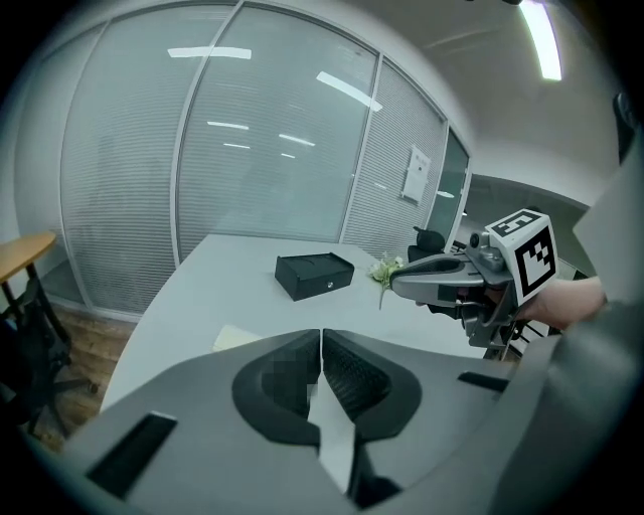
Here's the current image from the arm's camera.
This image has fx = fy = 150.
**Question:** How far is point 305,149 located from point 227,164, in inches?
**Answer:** Approx. 18.9 inches

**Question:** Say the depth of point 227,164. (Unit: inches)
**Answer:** Approx. 27.8 inches

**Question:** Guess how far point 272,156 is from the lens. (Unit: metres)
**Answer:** Approx. 0.792 metres

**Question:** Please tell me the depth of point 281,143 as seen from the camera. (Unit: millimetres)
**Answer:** Approx. 780 millimetres

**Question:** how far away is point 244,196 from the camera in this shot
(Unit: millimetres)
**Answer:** Approx. 815 millimetres

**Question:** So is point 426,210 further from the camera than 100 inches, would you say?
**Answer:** No

